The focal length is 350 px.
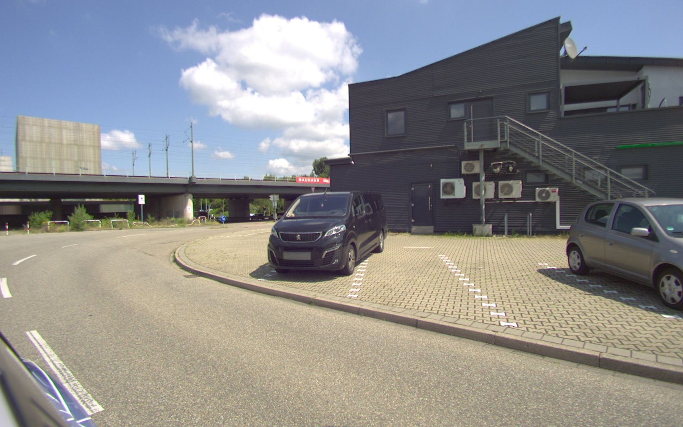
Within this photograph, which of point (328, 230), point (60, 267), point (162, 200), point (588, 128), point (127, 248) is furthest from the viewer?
point (162, 200)

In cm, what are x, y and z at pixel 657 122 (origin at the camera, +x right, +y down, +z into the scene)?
(1213, -331, 1341)

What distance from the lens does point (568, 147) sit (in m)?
14.4

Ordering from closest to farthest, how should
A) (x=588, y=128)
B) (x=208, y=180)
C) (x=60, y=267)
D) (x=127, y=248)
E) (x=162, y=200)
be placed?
(x=60, y=267)
(x=588, y=128)
(x=127, y=248)
(x=208, y=180)
(x=162, y=200)

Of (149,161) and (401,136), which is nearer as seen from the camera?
(401,136)

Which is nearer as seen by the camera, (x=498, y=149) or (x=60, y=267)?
(x=60, y=267)

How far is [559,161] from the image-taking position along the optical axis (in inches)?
571

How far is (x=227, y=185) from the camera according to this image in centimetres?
5813

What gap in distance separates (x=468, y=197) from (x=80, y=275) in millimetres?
14297

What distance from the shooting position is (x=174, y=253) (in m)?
13.5

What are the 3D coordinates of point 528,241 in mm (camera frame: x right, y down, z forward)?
(6738, 992, 12418)

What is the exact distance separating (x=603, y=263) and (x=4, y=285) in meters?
12.2

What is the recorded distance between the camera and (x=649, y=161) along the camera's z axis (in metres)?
13.5

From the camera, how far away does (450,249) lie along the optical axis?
11.0m

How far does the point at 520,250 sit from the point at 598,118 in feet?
25.4

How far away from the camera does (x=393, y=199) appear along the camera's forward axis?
56.5 ft

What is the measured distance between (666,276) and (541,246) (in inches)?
254

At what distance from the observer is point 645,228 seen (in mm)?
5342

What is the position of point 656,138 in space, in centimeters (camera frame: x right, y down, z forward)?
(1210, -269, 1339)

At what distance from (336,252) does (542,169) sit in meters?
11.4

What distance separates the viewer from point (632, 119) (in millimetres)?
13618

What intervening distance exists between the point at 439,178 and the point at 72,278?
13895mm
